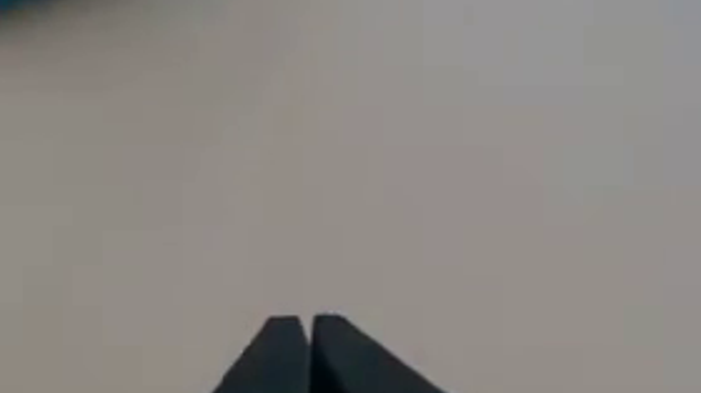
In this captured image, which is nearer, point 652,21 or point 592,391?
point 592,391

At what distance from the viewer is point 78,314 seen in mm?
258

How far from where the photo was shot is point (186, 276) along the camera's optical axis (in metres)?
0.28

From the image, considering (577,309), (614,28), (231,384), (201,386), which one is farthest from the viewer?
(614,28)

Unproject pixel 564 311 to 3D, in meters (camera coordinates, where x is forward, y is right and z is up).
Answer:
(0.291, 0.071, -0.040)

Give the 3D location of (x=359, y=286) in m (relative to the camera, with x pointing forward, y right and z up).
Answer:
(0.285, 0.002, -0.031)

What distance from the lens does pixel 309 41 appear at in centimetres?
37.1

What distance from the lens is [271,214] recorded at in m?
0.30

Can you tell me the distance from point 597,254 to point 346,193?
0.09 meters

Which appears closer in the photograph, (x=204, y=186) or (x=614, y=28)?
(x=204, y=186)

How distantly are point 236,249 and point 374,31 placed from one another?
5.63 inches

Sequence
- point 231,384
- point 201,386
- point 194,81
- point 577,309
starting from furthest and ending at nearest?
point 194,81 > point 577,309 > point 201,386 > point 231,384

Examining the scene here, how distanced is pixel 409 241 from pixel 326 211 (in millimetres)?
32

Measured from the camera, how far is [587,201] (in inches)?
12.94

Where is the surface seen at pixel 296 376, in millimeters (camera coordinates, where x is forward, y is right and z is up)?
(86, -6, -19)

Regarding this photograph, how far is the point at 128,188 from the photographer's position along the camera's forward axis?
11.72 inches

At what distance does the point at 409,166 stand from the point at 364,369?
0.24 meters

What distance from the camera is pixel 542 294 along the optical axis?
29.5 centimetres

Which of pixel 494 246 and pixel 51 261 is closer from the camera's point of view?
pixel 51 261

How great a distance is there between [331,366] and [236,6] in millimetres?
316

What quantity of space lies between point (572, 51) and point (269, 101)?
0.14 meters

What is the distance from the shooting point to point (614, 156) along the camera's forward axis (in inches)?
13.73

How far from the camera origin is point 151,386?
0.806ft
